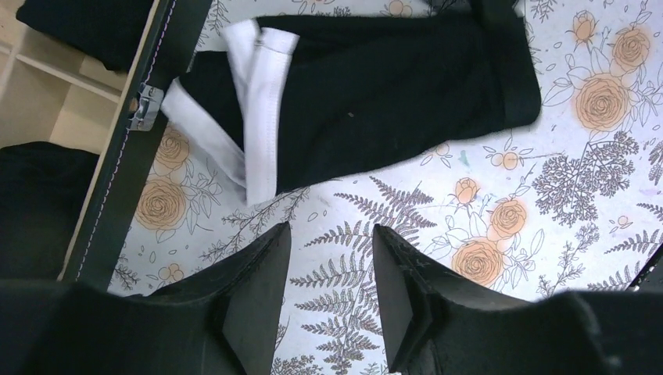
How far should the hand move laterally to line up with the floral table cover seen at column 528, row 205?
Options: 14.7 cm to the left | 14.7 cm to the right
14.7 cm to the right
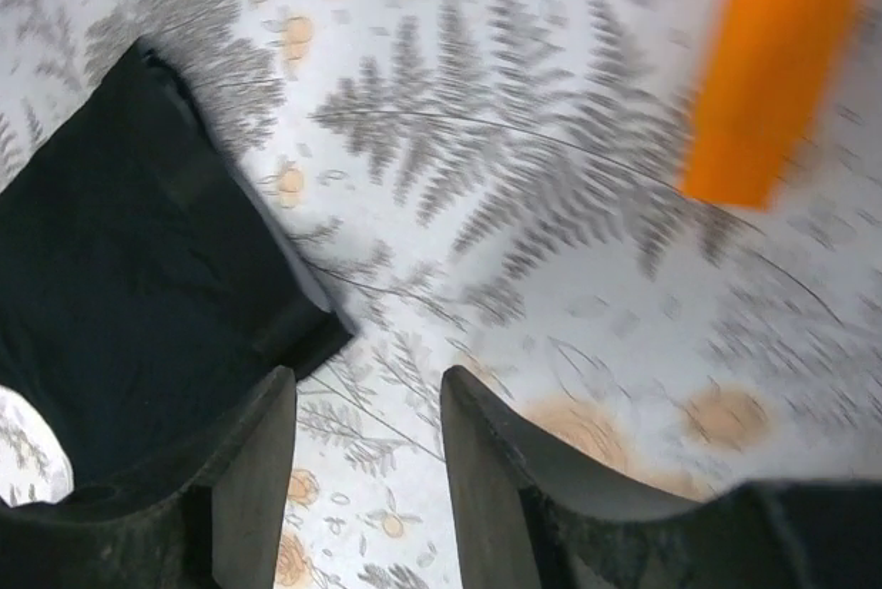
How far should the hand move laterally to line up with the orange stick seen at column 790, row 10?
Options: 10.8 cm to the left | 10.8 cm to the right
10.8 cm to the right
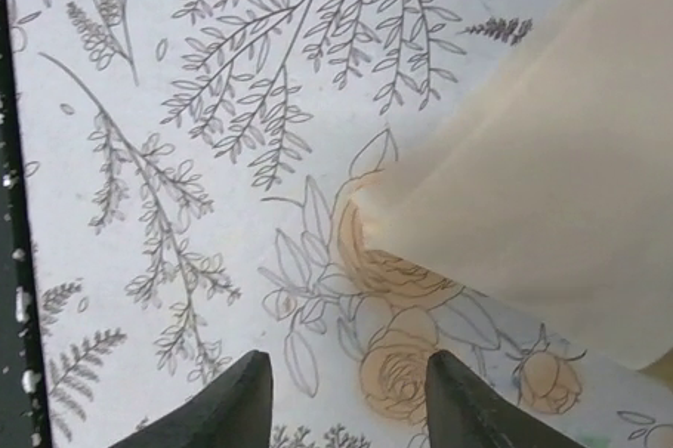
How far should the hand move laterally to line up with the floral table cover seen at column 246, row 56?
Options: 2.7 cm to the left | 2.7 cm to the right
2.7 cm to the left
